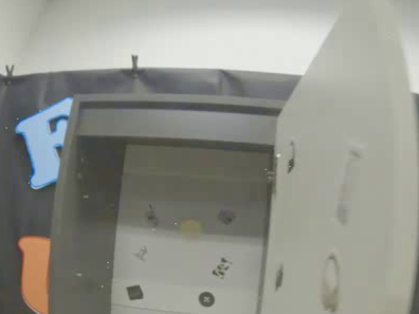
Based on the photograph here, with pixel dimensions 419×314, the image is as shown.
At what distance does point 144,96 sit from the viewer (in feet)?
1.844

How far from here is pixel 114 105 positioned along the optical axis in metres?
0.570

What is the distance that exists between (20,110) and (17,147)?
178 mm

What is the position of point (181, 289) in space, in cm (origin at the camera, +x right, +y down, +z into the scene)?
(-6.5, 34.2, 71.9)

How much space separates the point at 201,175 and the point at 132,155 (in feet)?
0.599

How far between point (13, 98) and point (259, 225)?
3.619ft

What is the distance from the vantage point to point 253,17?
1.454m

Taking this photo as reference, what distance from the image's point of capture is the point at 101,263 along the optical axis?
0.677 m

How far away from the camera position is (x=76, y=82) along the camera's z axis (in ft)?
3.879

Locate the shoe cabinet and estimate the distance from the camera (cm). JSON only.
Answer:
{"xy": [167, 252], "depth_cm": 75.0}

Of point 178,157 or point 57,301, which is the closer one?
point 57,301

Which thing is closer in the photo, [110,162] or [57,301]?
[57,301]

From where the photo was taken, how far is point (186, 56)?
140.6 centimetres

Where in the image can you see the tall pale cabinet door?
[337, 273]

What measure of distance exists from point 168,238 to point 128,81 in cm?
68.7

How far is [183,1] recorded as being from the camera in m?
1.563

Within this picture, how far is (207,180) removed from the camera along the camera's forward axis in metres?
0.803

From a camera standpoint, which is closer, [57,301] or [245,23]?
[57,301]

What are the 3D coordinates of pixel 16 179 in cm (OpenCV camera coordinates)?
(-68.4, 6.3, 107.1)
